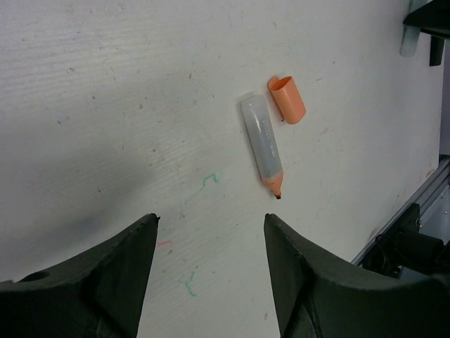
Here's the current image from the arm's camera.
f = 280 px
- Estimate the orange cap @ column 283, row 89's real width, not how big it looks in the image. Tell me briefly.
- Looks like 2.3 centimetres.
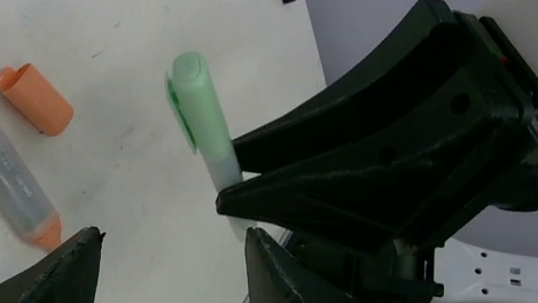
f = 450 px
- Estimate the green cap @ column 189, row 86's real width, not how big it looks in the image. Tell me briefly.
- Looks like 1.9 centimetres.
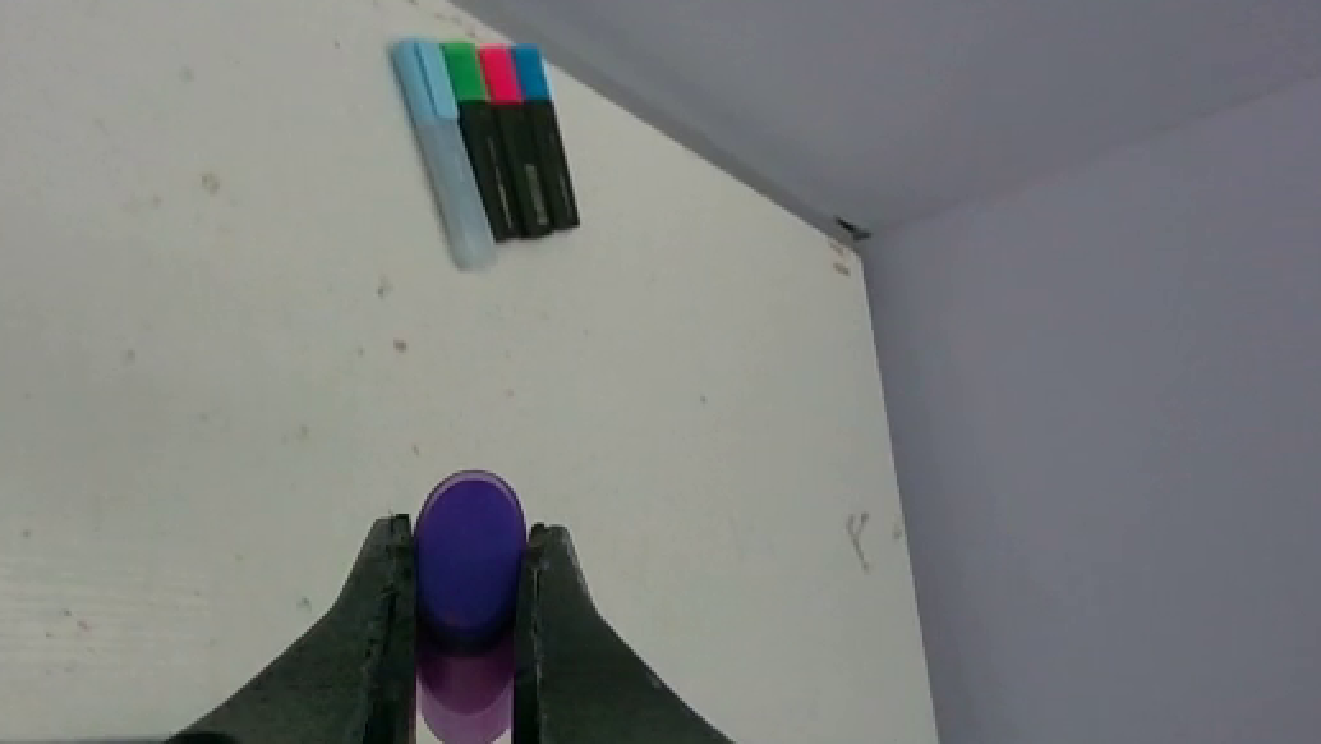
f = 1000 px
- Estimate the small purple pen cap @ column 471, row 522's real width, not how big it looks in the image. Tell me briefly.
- Looks like 1.3 centimetres.
